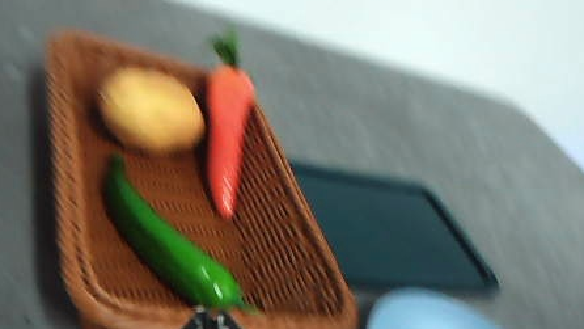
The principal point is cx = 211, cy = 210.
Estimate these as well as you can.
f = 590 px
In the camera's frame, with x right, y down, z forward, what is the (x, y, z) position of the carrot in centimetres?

(1.3, -6.2, 48.7)

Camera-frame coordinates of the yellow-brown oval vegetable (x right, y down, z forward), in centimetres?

(-4.6, -7.5, 45.0)

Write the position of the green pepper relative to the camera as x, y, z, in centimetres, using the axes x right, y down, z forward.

(-3.0, 2.4, 38.2)

